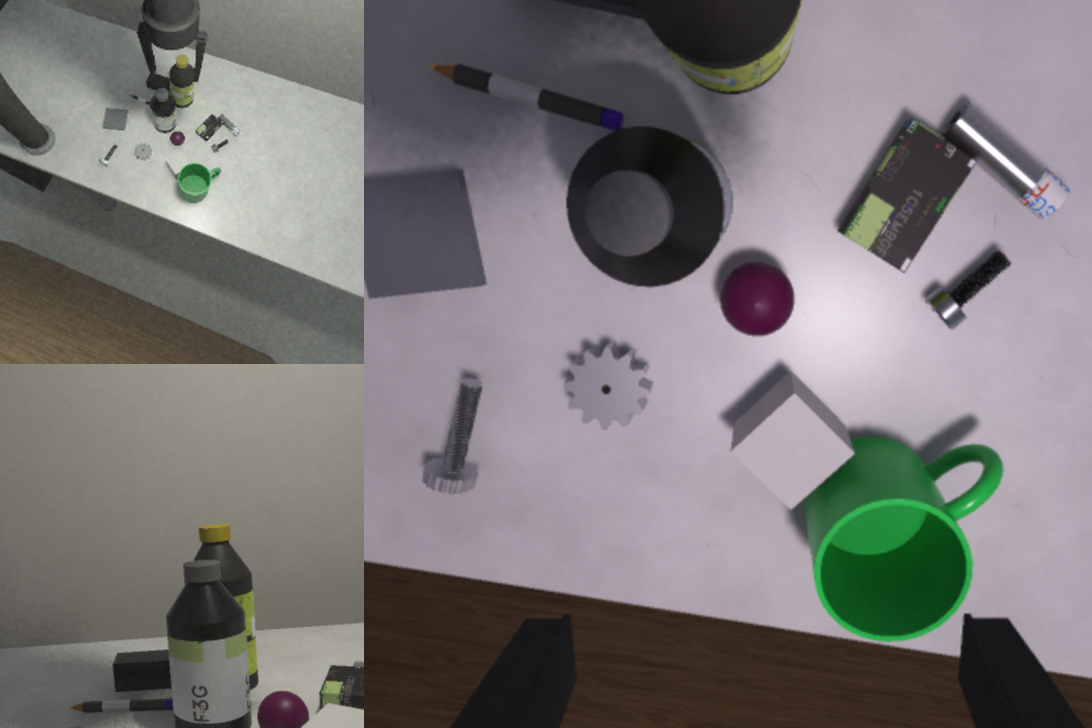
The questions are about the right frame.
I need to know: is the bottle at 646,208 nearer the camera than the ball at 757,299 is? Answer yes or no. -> yes
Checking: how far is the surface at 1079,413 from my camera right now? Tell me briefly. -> Relative to the camera, the surface at 1079,413 sits at a depth of 418 mm.
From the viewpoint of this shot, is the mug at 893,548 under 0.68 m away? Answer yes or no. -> yes
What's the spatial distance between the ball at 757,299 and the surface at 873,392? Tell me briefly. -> Between the ball at 757,299 and the surface at 873,392, the distance is 99 mm.
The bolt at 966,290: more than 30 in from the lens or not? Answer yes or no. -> no
